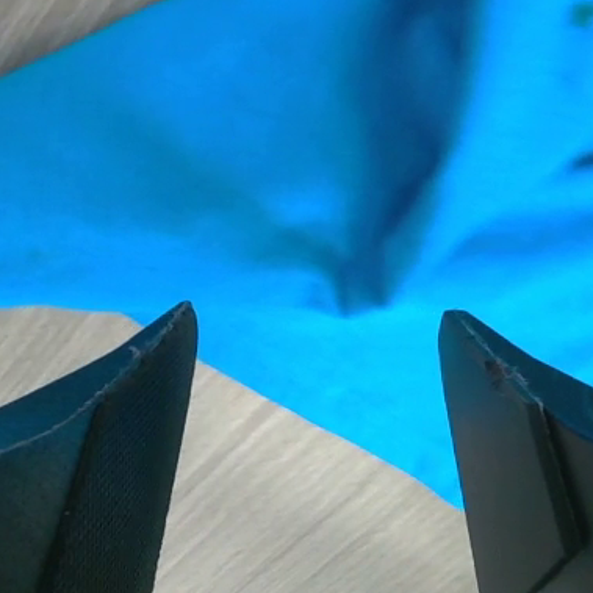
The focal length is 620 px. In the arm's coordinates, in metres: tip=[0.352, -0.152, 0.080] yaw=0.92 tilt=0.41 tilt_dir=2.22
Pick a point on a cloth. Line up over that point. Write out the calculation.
Cloth: at (528, 97)
Spot straight below the gripper: (302, 209)
Offset right in the image ≈ 0.067 m
Offset up in the image ≈ 0.039 m
Image right, in the arm's axes = (cos(yaw), sin(yaw)) = (cos(0.92), sin(0.92)) = (0.606, 0.796)
Image up, in the arm's axes = (-sin(yaw), cos(yaw)) = (-0.796, 0.606)
Move = offset right × image right + offset up × image up = 0.067 × (0.606, 0.796) + 0.039 × (-0.796, 0.606) = (0.010, 0.077) m
Goal = tip + move = (0.352, -0.152) + (0.010, 0.077) = (0.362, -0.075) m
Length of the move = √(0.010² + 0.077²) = 0.078 m
Lined up before the move (within 0.02 m)? 0.078 ≥ 0.02, so no
